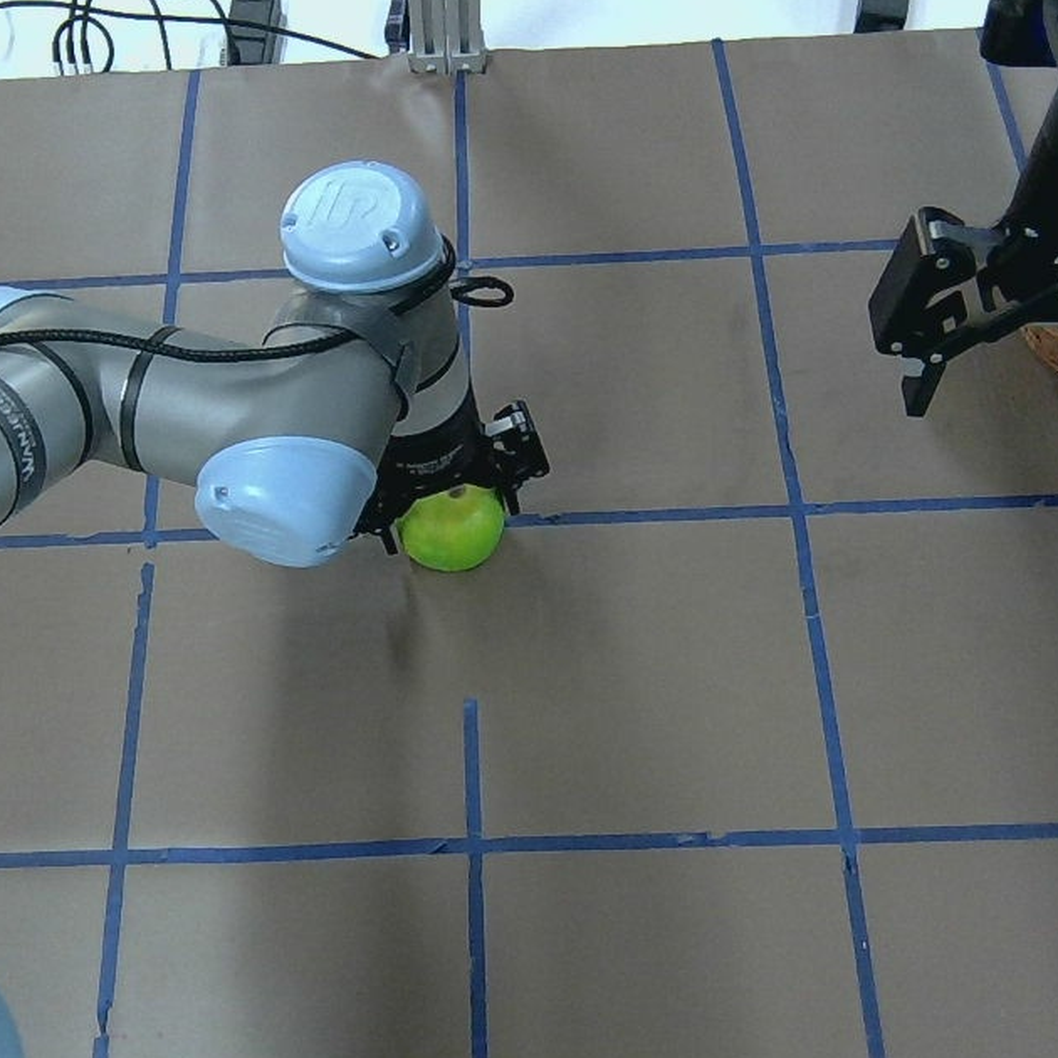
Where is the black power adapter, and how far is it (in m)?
(261, 5), 1.212 m
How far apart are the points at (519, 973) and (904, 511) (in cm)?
43.3
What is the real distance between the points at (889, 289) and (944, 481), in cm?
43.8
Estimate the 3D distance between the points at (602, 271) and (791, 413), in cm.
19.8
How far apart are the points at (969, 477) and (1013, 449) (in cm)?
4.2
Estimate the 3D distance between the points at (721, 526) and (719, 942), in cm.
29.5
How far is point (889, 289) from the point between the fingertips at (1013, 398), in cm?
10.6
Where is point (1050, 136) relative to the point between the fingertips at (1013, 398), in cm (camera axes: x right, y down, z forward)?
-4.6, -7.9, -12.2
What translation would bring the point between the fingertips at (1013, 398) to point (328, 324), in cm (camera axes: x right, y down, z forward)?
-31.9, -3.7, 1.6
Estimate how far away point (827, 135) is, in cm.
101.6
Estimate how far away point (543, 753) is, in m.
0.81
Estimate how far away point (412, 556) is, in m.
0.87
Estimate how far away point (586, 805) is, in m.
0.79
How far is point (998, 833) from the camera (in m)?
0.77
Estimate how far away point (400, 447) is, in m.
0.69
